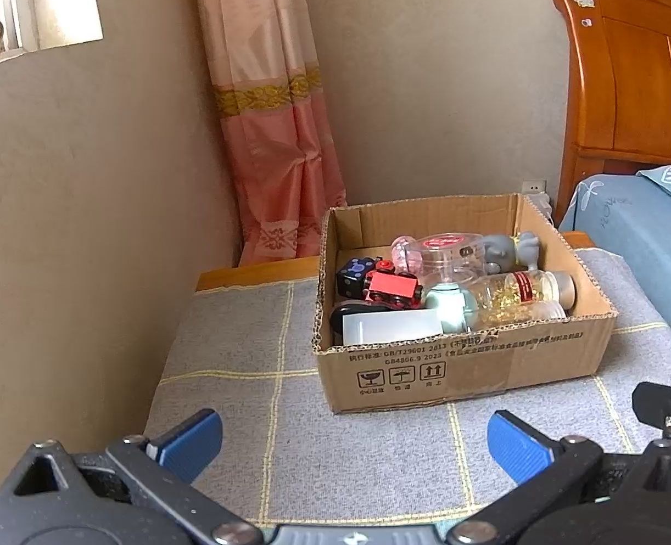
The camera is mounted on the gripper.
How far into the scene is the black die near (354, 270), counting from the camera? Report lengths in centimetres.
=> About 42.6 centimetres
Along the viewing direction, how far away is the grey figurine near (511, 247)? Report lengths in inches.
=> About 16.3 inches
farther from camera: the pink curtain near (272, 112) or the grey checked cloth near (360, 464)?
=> The pink curtain
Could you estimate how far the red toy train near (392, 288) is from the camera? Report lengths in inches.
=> About 14.3 inches
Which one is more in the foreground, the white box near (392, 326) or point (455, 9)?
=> The white box near (392, 326)
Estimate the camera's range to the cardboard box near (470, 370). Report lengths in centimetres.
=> About 30.2 centimetres
